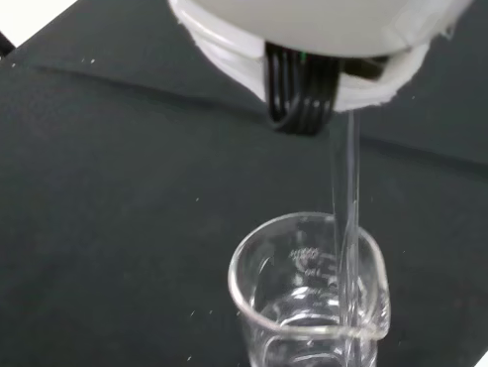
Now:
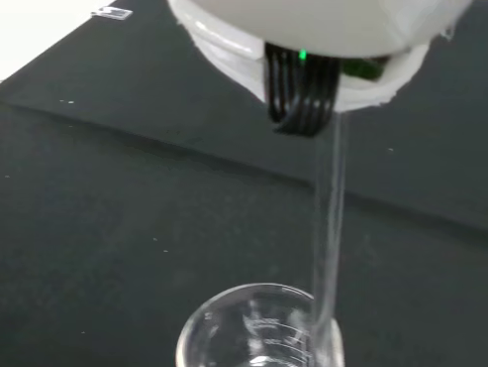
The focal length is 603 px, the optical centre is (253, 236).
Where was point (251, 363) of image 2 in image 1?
[293, 295]
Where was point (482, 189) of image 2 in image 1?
out of view
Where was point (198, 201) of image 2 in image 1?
[226, 151]
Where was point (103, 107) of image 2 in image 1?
[125, 64]
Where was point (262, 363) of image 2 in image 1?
[303, 295]
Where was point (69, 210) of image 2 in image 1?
[101, 163]
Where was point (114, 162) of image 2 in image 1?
[140, 116]
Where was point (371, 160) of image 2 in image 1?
[395, 106]
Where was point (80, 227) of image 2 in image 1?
[113, 179]
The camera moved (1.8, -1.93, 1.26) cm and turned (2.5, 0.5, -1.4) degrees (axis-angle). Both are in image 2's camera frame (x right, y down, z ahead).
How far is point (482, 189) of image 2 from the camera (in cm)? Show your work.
Match in image 1: out of view, so can't triangulate
Estimated depth ≈ 44.1 cm
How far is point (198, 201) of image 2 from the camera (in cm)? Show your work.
Match in image 1: (226, 151)
Lens distortion: small
Without the rotation = (226, 151) rotated by (-2.5, -0.5, 1.4) degrees = (223, 177)
Parallax in x = 223 - 198 = 25 px
Pixels from centre = 223 - 253 = -30 px
Depth = (focal length × move right - pixels from centre × move ahead) / parallax = (603 × 1.8 - (-30) × 1.26) / 25 = (1085.4 - (-37.8)) / 25 = 1123.2 / 25 = 44.9 cm
